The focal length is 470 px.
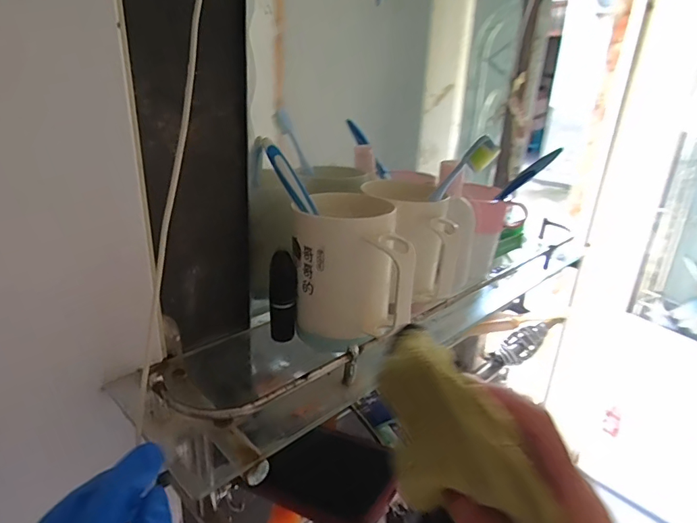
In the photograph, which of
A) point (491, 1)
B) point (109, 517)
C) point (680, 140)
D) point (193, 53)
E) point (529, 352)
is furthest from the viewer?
point (491, 1)

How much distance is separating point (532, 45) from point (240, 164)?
51.0cm

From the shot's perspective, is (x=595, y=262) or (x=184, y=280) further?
(x=595, y=262)

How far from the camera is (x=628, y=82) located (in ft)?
3.50

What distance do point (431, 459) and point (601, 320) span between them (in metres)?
1.15

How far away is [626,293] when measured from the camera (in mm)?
1114

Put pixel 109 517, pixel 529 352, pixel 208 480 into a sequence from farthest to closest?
1. pixel 529 352
2. pixel 208 480
3. pixel 109 517

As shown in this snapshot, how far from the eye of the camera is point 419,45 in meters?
1.41

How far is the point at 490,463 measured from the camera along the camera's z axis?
0.19m

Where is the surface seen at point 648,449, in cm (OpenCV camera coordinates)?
(74.5, 46.7, 115.9)

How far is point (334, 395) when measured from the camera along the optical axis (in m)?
0.32

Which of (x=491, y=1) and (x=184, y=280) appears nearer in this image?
(x=184, y=280)

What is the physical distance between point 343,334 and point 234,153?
158 mm

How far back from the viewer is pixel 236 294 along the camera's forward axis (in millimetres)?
383

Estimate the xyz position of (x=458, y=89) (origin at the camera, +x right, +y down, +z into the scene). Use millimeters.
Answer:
(295, -462, 1254)

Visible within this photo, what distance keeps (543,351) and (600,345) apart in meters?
0.15

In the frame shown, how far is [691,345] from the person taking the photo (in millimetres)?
1031

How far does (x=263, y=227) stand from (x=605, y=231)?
1.02 meters

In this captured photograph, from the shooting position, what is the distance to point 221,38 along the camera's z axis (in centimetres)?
31.8

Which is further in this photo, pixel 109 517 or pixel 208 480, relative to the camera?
pixel 208 480

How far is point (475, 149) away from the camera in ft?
1.16

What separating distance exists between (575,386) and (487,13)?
0.99 meters

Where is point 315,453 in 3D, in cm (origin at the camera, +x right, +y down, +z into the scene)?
(-3.3, 18.8, 45.9)
